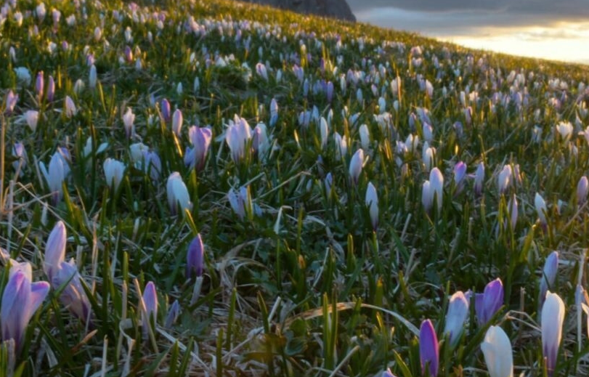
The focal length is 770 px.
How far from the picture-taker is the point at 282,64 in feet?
25.7

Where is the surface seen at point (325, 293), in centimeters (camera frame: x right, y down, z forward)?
(12, 38, 280)

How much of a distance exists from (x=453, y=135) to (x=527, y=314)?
8.65ft

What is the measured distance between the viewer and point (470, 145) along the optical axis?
5.49 meters

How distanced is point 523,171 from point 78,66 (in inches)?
142

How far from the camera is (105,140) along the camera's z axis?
429 cm

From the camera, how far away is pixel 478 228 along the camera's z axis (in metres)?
3.66

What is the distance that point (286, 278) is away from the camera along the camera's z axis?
3.16 m

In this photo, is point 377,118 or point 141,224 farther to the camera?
point 377,118

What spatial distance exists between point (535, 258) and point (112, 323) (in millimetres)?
1818

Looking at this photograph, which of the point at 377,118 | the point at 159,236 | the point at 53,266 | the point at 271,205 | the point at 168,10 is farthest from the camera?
the point at 168,10

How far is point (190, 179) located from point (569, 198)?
2.30 metres

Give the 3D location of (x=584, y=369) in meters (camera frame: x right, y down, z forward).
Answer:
(0.97, 0.61, 2.43)

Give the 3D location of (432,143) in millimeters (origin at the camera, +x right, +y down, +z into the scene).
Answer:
(942, -311, 5237)

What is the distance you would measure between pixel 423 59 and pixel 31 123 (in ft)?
24.1

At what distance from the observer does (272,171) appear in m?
4.16

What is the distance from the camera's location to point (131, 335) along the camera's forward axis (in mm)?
2483

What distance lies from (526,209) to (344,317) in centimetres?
177

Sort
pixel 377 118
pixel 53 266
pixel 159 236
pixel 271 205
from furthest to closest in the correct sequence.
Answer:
pixel 377 118 > pixel 271 205 > pixel 159 236 > pixel 53 266

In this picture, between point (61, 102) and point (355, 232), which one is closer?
point (355, 232)

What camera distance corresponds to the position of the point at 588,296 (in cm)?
295

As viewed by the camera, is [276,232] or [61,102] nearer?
[276,232]

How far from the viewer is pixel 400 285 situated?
2720mm
